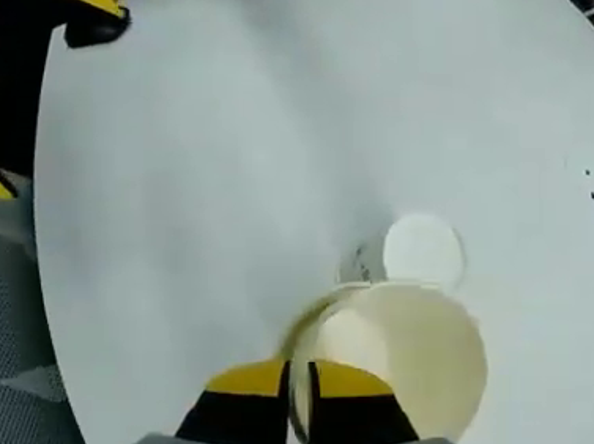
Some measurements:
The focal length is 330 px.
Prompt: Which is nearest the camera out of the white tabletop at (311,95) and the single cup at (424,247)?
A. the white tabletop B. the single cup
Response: B. the single cup

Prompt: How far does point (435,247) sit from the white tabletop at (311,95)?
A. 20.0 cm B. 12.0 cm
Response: A. 20.0 cm

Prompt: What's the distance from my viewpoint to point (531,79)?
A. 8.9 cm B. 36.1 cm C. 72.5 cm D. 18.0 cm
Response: B. 36.1 cm

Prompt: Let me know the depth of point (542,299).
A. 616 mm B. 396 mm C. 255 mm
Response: C. 255 mm

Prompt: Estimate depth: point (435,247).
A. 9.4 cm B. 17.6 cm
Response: B. 17.6 cm

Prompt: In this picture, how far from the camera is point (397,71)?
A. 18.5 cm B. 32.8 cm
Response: B. 32.8 cm

